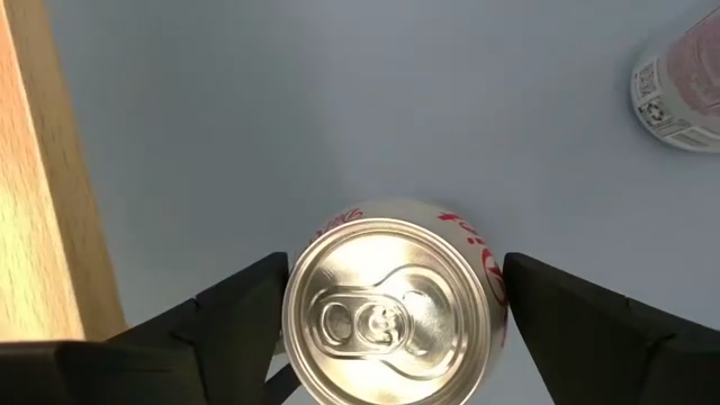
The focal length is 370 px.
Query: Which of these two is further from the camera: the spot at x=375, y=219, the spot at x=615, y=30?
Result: The spot at x=615, y=30
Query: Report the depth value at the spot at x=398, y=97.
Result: 0.221 m
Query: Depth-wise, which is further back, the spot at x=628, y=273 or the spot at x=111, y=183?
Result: The spot at x=111, y=183
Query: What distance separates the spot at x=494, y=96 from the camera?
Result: 0.210 m
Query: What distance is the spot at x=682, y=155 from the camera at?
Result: 0.189 m
